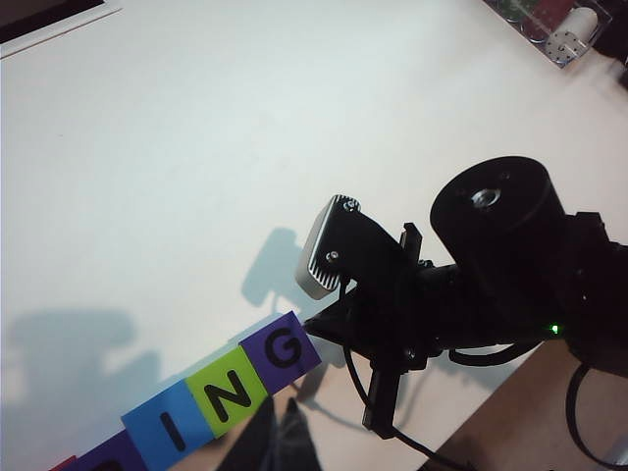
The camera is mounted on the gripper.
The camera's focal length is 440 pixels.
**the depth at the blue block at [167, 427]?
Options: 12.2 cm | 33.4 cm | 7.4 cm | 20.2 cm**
33.4 cm

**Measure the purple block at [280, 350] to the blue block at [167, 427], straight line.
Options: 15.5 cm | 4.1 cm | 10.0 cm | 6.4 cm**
10.0 cm

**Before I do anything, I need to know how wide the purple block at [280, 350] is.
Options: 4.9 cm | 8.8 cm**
4.9 cm

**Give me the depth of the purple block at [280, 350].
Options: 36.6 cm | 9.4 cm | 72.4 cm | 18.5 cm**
36.6 cm

